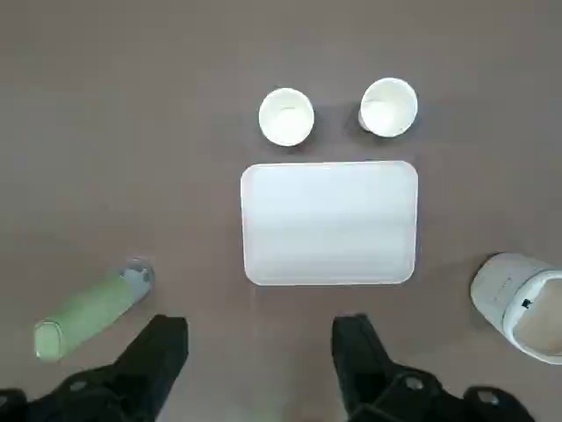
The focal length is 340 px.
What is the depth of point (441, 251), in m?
0.604
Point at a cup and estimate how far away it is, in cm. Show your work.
Pixel: (285, 114)
Edges: (273, 142), (299, 91)
Apparent span = sqrt((299 - 273)^2 + (142 - 91)^2) = 57 px
True span: about 8.0 cm
Depth = focal length * true span / apparent span = 340 * 8.0 / 57 = 47.7 cm
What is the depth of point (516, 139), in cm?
56.4
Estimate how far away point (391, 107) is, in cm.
50.3
